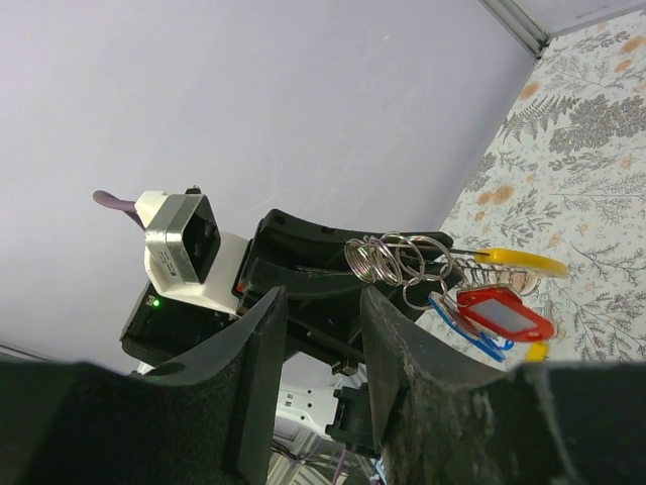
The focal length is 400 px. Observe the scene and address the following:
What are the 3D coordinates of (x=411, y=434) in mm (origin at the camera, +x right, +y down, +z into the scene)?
(14, 31, 65)

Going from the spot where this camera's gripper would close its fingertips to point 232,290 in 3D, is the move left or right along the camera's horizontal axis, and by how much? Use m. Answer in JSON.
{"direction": "left", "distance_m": 0.056}

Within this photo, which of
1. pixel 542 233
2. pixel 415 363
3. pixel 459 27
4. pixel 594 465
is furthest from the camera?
pixel 459 27

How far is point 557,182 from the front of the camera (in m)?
0.593

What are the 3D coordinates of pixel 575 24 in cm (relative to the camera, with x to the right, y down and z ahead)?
(47.3, -42.1, 74.0)

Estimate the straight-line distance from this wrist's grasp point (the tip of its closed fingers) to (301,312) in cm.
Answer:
9.0

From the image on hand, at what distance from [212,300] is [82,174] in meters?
0.559

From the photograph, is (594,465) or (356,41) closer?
(594,465)

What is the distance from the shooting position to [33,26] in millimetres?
586

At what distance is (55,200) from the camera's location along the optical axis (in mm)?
647

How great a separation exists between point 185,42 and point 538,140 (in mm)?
617

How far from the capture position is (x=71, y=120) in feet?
2.059

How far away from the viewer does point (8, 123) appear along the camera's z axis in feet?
1.985

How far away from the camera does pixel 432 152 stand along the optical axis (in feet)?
2.706

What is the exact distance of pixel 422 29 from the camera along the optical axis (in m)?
0.760

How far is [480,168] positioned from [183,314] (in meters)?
0.668

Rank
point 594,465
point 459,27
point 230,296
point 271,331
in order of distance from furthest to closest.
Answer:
point 459,27 > point 230,296 > point 271,331 > point 594,465

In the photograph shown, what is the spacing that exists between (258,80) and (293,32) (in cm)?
10.4

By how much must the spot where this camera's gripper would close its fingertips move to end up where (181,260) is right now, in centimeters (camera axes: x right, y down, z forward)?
(-7.9, -1.1, 6.7)

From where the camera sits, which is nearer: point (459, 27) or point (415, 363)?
point (415, 363)

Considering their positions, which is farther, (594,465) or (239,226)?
(239,226)

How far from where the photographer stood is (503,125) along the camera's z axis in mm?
773

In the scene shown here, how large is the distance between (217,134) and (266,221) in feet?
1.641

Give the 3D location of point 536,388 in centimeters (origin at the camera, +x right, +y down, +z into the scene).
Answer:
(1.8, 1.2, 3.3)

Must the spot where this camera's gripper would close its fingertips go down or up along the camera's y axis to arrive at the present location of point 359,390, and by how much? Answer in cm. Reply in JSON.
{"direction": "down", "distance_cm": 17.2}

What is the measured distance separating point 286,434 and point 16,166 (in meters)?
0.718

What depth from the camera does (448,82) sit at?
0.801 metres
